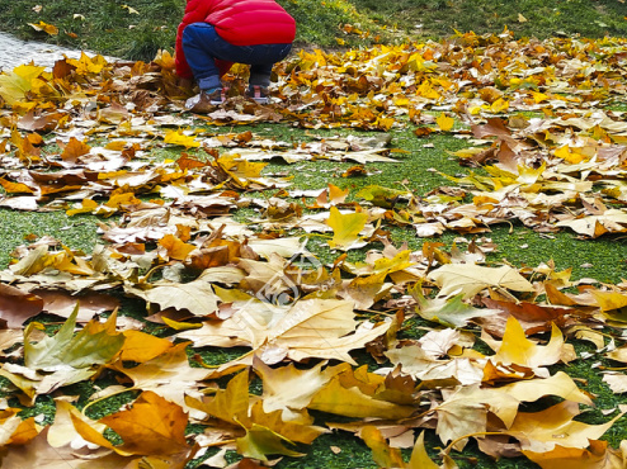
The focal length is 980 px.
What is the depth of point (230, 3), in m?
3.544
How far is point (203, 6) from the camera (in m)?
3.589
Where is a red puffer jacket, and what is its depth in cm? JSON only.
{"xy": [232, 10], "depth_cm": 351.0}
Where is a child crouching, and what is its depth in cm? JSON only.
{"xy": [227, 27], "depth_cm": 347.9}
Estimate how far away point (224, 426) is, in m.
1.558
